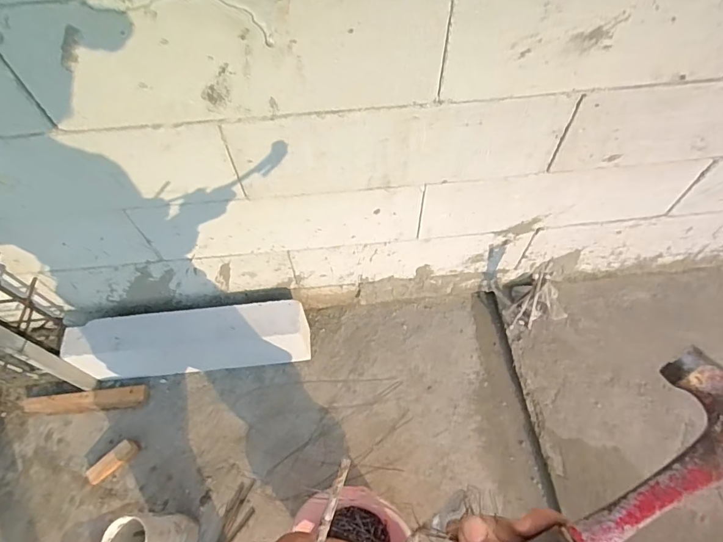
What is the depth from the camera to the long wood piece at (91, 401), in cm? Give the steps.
Edge pixels: (21, 409), (148, 394)
Actual size across the line of sight: about 35.3 cm
Size in pixels = sqrt((148 - 21)^2 + (409 - 394)^2) = 128 px
Focal length: about 460 px
Depth = focal length * actual size / size in pixels = 460 * 35.3 / 128 = 126.9 cm
